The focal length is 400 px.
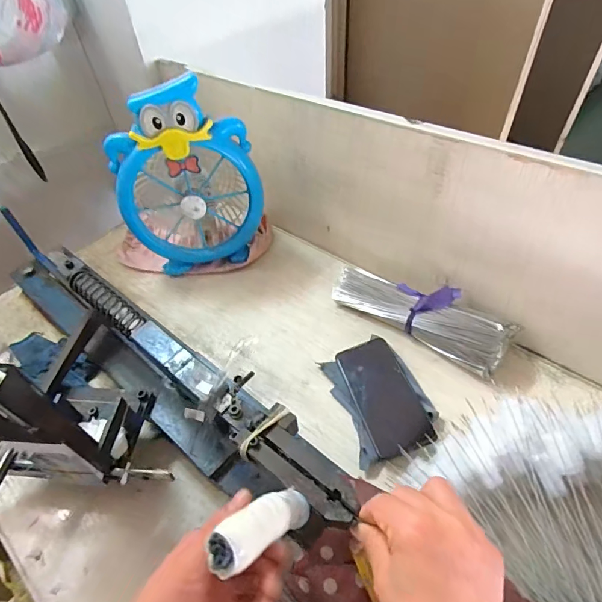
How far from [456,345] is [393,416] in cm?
13.7

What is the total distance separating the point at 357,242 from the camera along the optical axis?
2.272ft

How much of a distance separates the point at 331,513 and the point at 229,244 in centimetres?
52.4

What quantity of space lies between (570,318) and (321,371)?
12.78 inches

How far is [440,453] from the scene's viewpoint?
0.431 m

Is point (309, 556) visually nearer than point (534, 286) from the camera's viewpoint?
Yes

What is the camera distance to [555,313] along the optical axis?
50.7 cm

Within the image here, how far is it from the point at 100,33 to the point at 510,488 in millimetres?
1084

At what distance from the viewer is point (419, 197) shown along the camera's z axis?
0.551 m

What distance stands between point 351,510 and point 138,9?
854 millimetres

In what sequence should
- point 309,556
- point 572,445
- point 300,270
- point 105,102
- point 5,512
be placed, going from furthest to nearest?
point 105,102 > point 300,270 > point 5,512 > point 572,445 > point 309,556

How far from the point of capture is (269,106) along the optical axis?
63.9 cm

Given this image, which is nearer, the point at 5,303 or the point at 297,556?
the point at 297,556

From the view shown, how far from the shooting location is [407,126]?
19.88 inches

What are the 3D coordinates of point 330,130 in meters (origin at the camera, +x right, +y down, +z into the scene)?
(0.043, -0.252, 0.593)

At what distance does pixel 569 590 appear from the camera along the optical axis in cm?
37.9

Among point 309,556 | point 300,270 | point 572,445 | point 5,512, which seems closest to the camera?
point 309,556

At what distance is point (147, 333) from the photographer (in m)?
0.437

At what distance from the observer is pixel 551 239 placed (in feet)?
1.510

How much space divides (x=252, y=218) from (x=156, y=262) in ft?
0.689

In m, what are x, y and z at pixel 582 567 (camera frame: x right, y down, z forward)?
(0.270, 0.256, 0.384)

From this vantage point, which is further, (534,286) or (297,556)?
(534,286)

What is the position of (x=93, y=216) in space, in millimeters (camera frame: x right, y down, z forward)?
(-560, -229, 1080)
